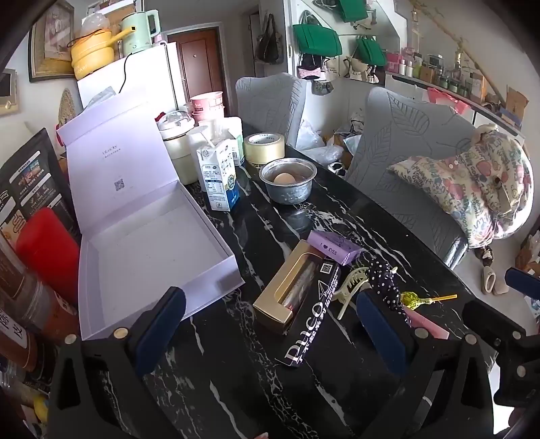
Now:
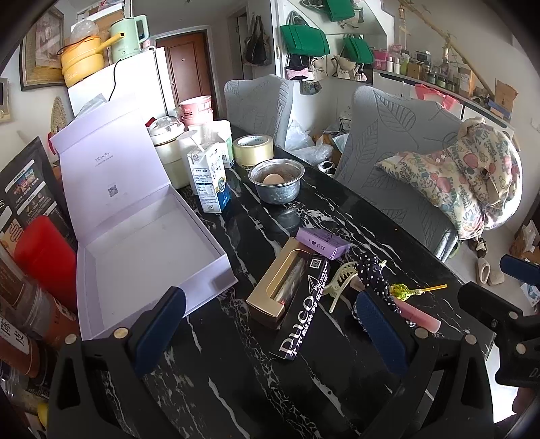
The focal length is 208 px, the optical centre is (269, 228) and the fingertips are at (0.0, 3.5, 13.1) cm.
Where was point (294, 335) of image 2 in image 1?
[301, 342]
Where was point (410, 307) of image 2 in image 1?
[419, 316]
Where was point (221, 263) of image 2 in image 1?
[228, 264]
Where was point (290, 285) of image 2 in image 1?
[299, 290]
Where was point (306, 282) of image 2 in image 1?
[316, 288]
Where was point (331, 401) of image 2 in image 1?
[334, 410]
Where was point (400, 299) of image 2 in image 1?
[410, 308]
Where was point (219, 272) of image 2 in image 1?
[226, 273]
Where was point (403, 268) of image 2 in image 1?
[413, 276]
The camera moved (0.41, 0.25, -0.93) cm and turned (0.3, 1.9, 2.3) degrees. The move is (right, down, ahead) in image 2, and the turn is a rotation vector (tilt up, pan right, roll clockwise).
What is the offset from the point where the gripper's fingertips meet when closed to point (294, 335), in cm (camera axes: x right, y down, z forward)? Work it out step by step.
Same point in image 1: (301, 342)
Lens distortion: too large to triangulate
Depth ≈ 18.2 cm
Right of the camera ≈ 2.5 cm
Down from the camera ≈ 10.4 cm
Offset = (right, down, depth) − fingertips = (2.5, 10.4, 18.2) − (0.0, 3.5, 13.1) = (2.5, 6.9, 5.1) cm
Would the fingertips close on that exact spot? no
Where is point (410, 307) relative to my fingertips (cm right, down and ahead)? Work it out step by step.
Same point in image 1: (419, 316)
Lens distortion: too large to triangulate
Depth ≈ 18.8 cm
Right of the camera ≈ 16.4 cm
Down from the camera ≈ 9.2 cm
Offset = (right, down, depth) − fingertips = (16.4, 9.2, 18.8) − (0.0, 3.5, 13.1) = (16.4, 5.7, 5.7) cm
Would the fingertips close on that exact spot? no
